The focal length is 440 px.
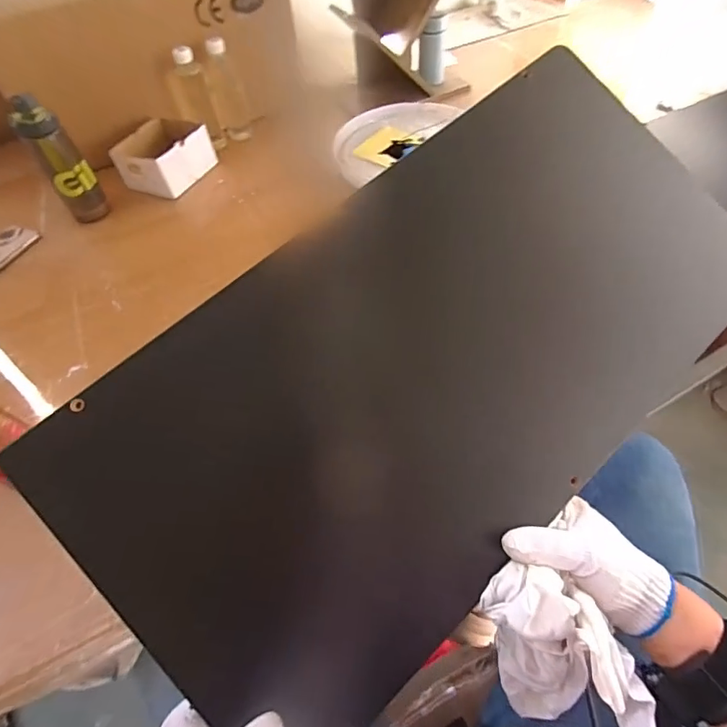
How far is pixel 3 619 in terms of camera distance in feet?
1.50

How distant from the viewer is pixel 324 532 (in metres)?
0.58

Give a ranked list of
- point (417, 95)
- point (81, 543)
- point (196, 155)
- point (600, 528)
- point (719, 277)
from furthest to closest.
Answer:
point (417, 95) → point (196, 155) → point (719, 277) → point (81, 543) → point (600, 528)

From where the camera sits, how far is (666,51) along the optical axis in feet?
3.38

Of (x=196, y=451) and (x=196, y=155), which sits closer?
(x=196, y=451)

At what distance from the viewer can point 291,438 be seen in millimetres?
589

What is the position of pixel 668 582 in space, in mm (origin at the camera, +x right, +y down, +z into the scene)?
(220, 158, 317)

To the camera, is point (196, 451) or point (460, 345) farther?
point (460, 345)

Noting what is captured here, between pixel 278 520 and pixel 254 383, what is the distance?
0.583 feet

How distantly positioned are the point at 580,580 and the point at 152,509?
0.40 m

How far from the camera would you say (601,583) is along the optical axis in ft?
1.03

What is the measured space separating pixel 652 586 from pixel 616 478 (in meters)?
0.20

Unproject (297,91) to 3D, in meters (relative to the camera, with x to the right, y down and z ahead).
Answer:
(-0.160, -0.658, 1.067)

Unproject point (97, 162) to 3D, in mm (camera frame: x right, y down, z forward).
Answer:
(-574, -434, 952)

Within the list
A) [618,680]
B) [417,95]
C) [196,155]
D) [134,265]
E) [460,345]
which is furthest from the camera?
[417,95]

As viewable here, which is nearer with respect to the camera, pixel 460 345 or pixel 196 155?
pixel 460 345

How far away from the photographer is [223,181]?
920mm

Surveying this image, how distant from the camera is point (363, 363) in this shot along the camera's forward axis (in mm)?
639

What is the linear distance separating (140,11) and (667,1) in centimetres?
113.7

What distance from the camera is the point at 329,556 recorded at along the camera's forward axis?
576 mm

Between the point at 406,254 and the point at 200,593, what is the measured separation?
0.51 meters

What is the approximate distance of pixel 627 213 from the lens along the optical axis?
1.665ft

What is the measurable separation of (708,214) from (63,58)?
1.10 m
